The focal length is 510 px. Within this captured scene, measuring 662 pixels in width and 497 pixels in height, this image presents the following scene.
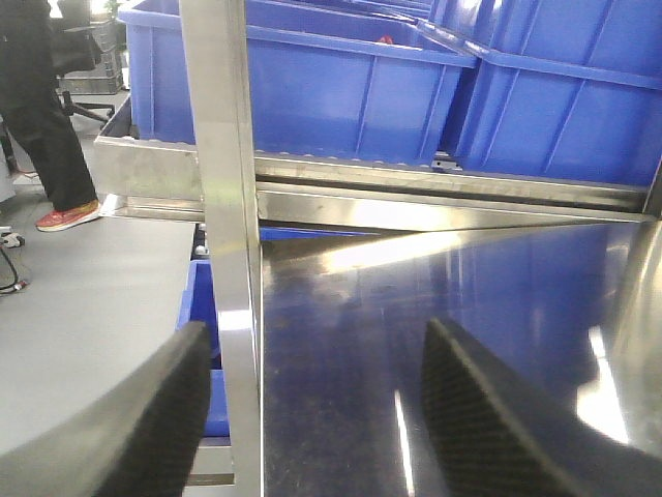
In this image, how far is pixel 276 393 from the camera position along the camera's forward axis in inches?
16.83

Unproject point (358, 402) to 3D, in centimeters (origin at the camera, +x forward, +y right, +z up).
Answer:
(42.1, 3.3, -14.4)

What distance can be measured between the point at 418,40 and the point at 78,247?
5.389ft

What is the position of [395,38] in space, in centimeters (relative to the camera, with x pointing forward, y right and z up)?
(93.8, 14.1, 34.5)

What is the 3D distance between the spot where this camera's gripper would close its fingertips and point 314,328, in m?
0.39

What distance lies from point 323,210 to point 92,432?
0.58 m

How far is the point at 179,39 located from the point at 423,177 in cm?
35.9

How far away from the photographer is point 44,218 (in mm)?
2215

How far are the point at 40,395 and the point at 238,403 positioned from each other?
889 mm

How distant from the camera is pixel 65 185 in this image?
7.209 feet

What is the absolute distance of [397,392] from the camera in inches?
16.90

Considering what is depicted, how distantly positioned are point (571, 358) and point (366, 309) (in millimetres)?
194

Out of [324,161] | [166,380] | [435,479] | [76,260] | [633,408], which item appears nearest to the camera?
[166,380]

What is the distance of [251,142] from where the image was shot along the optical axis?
58.6 cm

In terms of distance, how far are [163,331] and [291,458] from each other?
130.6cm

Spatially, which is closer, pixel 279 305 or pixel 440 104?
pixel 279 305

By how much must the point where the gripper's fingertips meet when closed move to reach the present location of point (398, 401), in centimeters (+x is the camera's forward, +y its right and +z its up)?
(30.2, 6.6, -11.3)

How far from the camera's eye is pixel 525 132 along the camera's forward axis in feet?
2.44

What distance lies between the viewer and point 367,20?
947 mm

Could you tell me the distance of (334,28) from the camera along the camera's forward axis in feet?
3.14

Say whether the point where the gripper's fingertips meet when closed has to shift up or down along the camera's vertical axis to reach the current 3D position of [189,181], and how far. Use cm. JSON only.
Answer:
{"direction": "up", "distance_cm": 8.7}

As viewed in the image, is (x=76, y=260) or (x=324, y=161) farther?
(x=76, y=260)

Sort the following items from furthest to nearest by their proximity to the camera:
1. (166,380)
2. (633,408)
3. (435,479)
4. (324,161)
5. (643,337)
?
(324,161) → (643,337) → (633,408) → (435,479) → (166,380)

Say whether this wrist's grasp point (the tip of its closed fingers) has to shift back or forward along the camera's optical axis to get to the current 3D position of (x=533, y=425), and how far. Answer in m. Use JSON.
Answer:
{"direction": "back", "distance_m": 0.044}

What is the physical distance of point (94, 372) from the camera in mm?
1441

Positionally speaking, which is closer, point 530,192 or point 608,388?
point 608,388

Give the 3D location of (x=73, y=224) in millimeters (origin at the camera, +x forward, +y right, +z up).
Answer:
(2208, -1049, 13)
